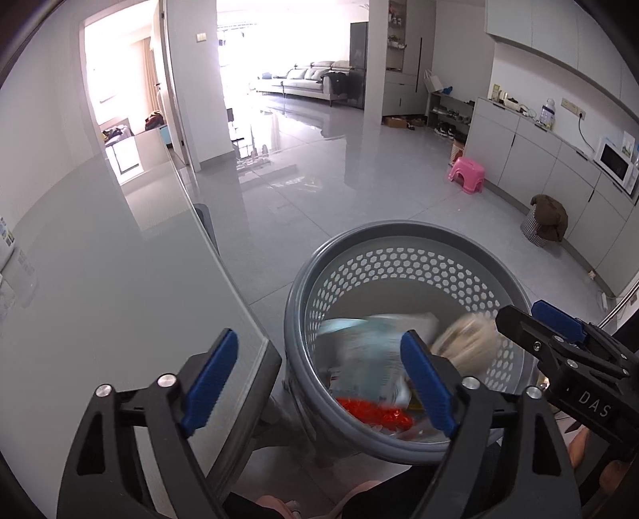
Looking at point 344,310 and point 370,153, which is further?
point 370,153

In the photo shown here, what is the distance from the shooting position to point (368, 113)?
3007mm

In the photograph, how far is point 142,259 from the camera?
0.210m

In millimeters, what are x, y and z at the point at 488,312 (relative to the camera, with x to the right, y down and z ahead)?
(222, 60, 264)

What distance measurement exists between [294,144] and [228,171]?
31.55 inches

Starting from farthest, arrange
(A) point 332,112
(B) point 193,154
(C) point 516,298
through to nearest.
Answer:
(A) point 332,112
(B) point 193,154
(C) point 516,298

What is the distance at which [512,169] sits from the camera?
1.497 metres

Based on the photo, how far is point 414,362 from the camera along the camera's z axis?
93mm

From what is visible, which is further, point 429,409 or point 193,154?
point 193,154

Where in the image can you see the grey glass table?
(100, 280)

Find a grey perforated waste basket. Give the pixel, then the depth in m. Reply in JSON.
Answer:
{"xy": [403, 240], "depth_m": 0.279}

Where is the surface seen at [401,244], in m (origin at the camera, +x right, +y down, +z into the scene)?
(0.098, -0.027, 0.282)

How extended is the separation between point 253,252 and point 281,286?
282 millimetres

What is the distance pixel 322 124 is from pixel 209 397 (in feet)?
11.082

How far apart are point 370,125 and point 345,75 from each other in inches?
59.44

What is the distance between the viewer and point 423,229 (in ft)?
0.902

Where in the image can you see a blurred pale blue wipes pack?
(368,347)

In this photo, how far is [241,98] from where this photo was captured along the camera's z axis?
450.0cm

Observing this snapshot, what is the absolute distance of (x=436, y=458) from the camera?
0.359 feet

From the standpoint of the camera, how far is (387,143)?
2387 millimetres
